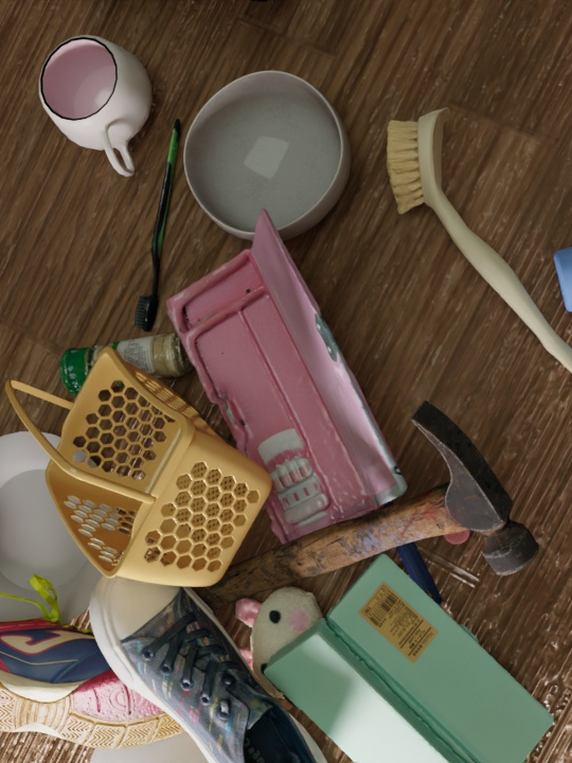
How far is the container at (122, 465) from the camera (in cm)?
72.6
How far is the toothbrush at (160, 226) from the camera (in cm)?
84.5
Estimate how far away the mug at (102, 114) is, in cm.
83.2
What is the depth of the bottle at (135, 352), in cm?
82.8
